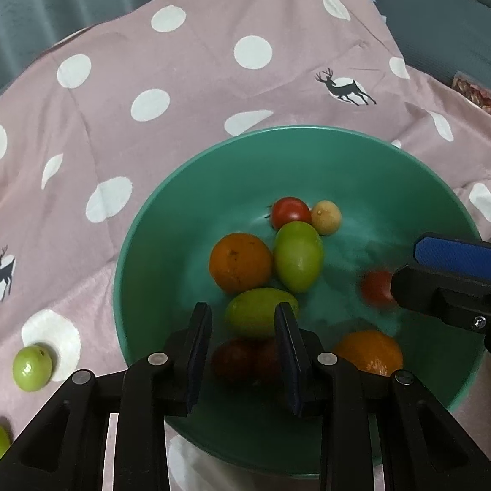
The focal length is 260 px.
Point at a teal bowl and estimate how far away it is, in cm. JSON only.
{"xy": [172, 249], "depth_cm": 17.1}
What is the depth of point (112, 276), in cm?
18.0
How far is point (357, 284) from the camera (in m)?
0.18
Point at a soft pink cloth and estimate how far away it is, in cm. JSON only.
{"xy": [183, 81], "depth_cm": 37.5}
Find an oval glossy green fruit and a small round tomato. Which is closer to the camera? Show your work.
Oval glossy green fruit: pixel (297, 256), depth ≈ 16.7 cm
Small round tomato: pixel (290, 212), depth ≈ 19.9 cm
Comparison: 16.7 < 19.9
Closer: oval glossy green fruit
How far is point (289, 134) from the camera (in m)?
0.18
